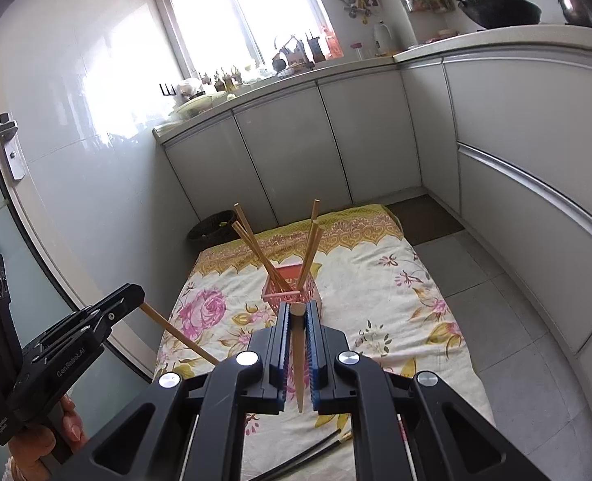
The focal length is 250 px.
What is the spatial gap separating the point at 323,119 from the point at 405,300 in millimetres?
922

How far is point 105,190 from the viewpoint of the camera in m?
0.673

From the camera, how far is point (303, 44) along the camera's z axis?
1.277 metres

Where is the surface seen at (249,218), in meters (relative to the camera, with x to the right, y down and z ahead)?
(-0.244, -0.118, 1.313)

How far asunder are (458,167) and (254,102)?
0.902 metres

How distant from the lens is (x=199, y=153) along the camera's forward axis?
1.122 meters

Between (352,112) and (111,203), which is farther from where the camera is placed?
(352,112)

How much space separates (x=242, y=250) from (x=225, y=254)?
0.060 m

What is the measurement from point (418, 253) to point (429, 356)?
713 mm

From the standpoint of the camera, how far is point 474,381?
239 mm

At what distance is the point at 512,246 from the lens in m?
0.566

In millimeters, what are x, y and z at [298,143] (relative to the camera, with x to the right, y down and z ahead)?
(10, -450, 1116)

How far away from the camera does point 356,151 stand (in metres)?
1.134

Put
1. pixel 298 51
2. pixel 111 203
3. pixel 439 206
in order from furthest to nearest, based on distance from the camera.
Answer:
1. pixel 298 51
2. pixel 439 206
3. pixel 111 203

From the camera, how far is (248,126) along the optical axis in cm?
106.6

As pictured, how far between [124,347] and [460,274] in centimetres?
107.7

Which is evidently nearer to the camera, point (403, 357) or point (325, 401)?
point (325, 401)

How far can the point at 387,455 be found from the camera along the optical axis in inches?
1.52

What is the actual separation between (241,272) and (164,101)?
3.987 ft

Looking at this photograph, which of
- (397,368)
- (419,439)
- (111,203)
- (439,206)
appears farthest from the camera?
(439,206)

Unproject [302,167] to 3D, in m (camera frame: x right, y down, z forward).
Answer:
(0.030, -0.352, 1.175)

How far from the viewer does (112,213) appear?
0.693 m
